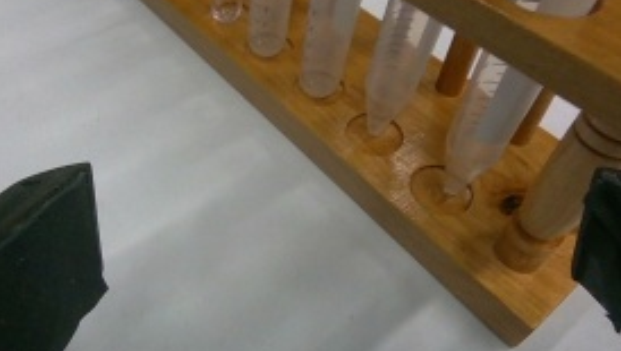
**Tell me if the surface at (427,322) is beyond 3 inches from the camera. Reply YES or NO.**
YES

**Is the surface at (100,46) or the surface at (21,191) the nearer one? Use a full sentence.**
Of the surface at (100,46) and the surface at (21,191), the shallower in depth is the surface at (21,191).

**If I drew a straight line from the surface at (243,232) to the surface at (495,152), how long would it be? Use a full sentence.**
The surface at (243,232) and the surface at (495,152) are 3.2 inches apart.

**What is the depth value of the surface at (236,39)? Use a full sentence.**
Looking through the camera, the surface at (236,39) is about 7.9 inches away.

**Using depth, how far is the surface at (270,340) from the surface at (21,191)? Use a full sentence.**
The distance of the surface at (270,340) from the surface at (21,191) is about 3.4 inches.

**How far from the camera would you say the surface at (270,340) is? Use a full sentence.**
Seen from the camera, the surface at (270,340) lies at a depth of 5.5 inches.

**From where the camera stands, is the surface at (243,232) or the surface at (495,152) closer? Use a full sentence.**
Weighing the surface at (243,232) against the surface at (495,152) for camera distance, the nearer is the surface at (495,152).

